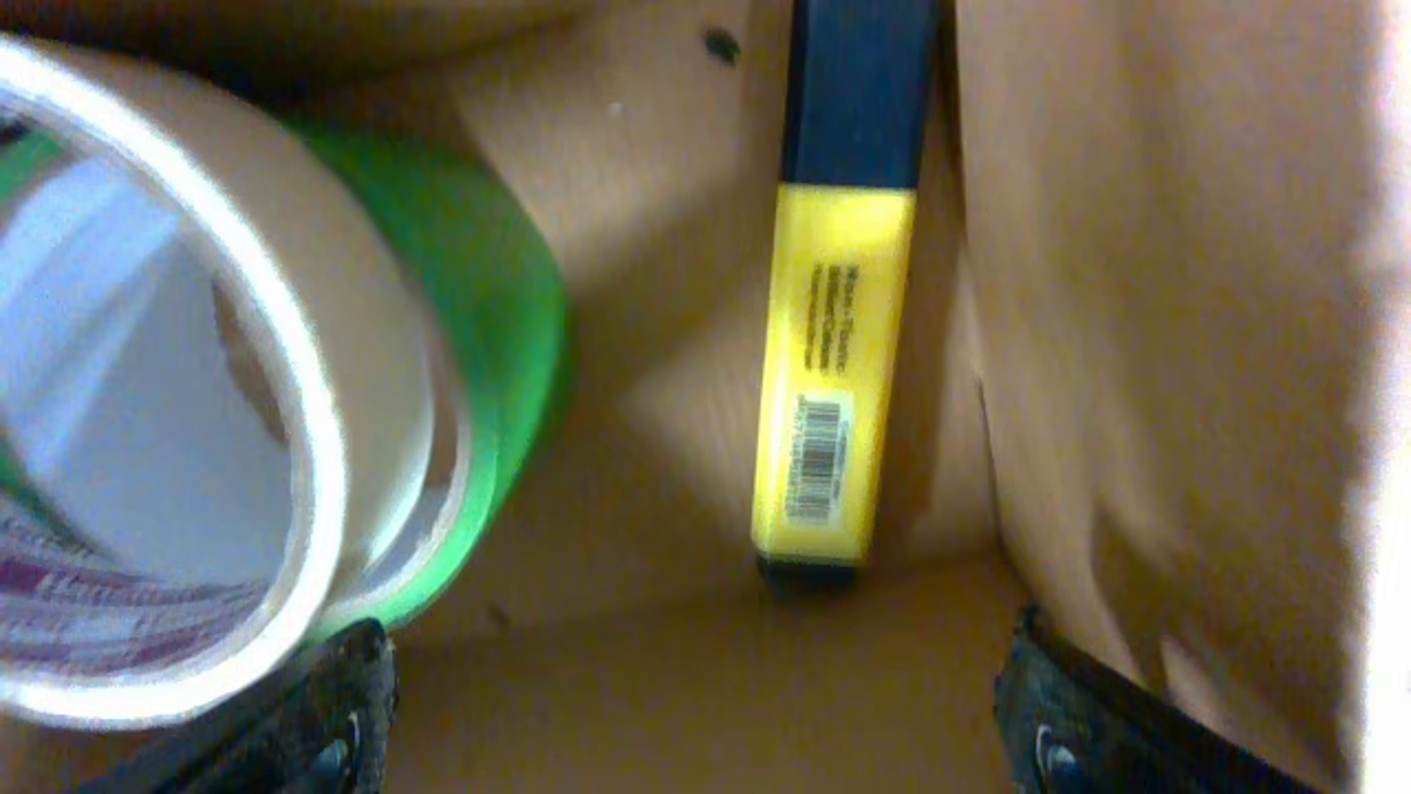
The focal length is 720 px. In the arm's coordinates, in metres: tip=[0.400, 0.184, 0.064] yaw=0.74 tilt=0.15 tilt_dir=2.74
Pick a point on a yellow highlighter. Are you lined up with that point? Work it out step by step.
Yellow highlighter: pixel (860, 58)
Going straight down, the gripper lands at: (720, 459)
Error right in the picture: about 0.024 m
Error up in the picture: about 0.081 m
Picture right, in the arm's axes = (cos(yaw), sin(yaw)) = (cos(0.74), sin(0.74)) = (0.738, 0.674)
Picture up, in the arm's axes = (-sin(yaw), cos(yaw)) = (-0.674, 0.738)
Move = error right * picture right + error up * picture up = 0.024 * (0.738, 0.674) + 0.081 * (-0.674, 0.738) = (-0.037, 0.076) m
Target = tip + move = (0.400, 0.184) + (-0.037, 0.076) = (0.363, 0.260) m
Distance to move = sqrt((-0.037)^2 + 0.076^2) = 0.085 m
Lined up (within 0.02 m)? 0.085 >= 0.02, so no
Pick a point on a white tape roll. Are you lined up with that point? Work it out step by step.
White tape roll: pixel (300, 256)
Going straight down, the gripper lands at: (720, 459)
Error right in the picture: about -0.047 m
Error up in the picture: about 0.052 m
Picture right, in the arm's axes = (cos(yaw), sin(yaw)) = (cos(0.74), sin(0.74)) = (0.738, 0.674)
Picture up, in the arm's axes = (-sin(yaw), cos(yaw)) = (-0.674, 0.738)
Move = error right * picture right + error up * picture up = -0.047 * (0.738, 0.674) + 0.052 * (-0.674, 0.738) = (-0.070, 0.007) m
Target = tip + move = (0.400, 0.184) + (-0.070, 0.007) = (0.330, 0.191) m
Distance to move = sqrt((-0.070)^2 + 0.007^2) = 0.070 m
Lined up (within 0.02 m)? 0.070 >= 0.02, so no
